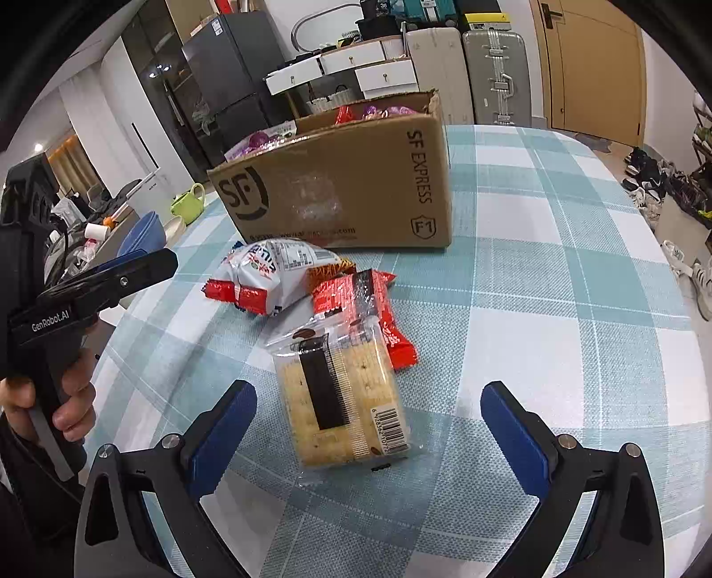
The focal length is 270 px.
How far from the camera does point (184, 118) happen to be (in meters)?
2.172

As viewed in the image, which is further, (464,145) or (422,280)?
(464,145)

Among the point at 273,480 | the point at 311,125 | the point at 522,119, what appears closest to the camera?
the point at 273,480

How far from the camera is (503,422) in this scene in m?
0.088

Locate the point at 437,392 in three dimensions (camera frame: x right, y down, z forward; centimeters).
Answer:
(4.6, 5.6, 17.2)

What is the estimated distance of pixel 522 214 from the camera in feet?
0.838

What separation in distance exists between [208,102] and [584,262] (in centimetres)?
336.1

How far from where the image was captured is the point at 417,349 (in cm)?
19.5

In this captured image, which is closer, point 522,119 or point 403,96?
point 403,96

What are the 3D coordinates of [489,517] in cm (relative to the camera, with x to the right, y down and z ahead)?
(7.1, 12.3, 11.2)

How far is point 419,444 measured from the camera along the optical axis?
0.154 meters

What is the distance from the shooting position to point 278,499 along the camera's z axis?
0.485 feet

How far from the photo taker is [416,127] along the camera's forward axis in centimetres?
15.8

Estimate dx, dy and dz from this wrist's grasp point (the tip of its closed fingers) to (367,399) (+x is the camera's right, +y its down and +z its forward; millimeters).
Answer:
(-2, 16, 21)

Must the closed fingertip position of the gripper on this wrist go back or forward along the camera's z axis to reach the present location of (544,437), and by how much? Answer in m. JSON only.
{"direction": "back", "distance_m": 0.063}

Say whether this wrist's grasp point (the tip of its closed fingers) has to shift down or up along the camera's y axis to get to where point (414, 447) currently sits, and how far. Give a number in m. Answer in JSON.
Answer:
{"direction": "down", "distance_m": 0.051}

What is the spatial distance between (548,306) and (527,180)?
8.57 inches

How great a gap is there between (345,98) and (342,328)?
7.958 feet

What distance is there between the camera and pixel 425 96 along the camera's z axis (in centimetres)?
26.5

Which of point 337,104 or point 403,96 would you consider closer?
point 403,96

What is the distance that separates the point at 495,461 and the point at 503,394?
7.3 centimetres

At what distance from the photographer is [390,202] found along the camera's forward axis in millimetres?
216

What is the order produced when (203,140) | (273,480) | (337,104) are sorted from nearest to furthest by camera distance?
(273,480)
(337,104)
(203,140)

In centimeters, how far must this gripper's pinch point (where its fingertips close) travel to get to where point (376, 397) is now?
2.6

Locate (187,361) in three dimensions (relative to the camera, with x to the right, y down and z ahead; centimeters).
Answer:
(-20.2, 6.0, 25.1)

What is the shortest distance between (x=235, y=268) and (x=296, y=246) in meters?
0.054

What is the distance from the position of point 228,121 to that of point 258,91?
536 millimetres
